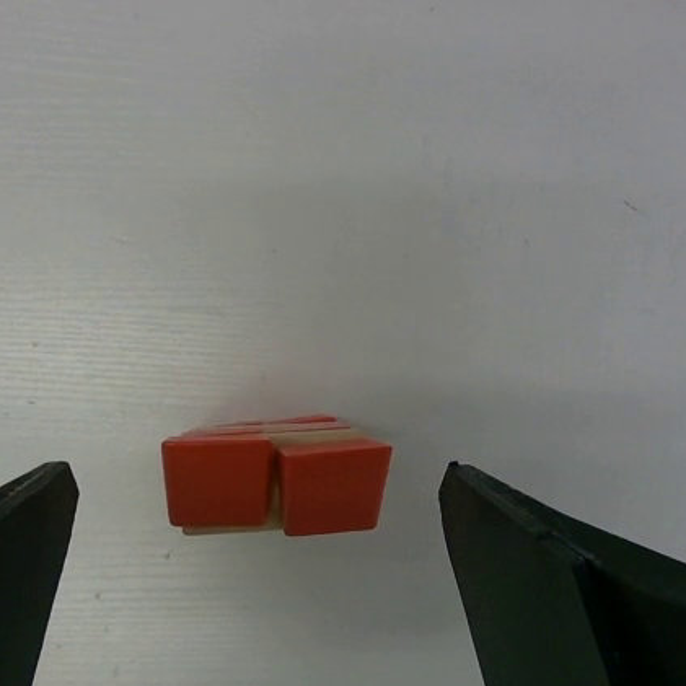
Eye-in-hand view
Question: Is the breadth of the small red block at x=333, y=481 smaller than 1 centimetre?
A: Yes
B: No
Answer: B

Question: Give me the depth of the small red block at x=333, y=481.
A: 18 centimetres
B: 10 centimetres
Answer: A

